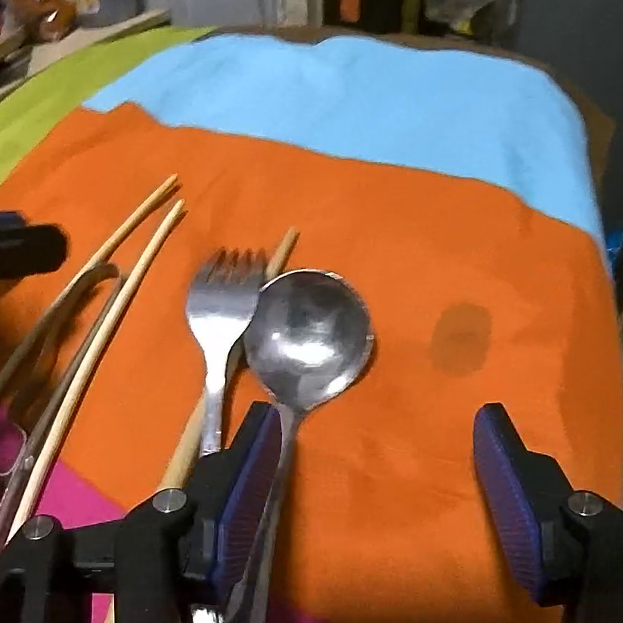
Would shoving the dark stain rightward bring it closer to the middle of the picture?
no
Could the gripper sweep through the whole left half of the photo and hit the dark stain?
no
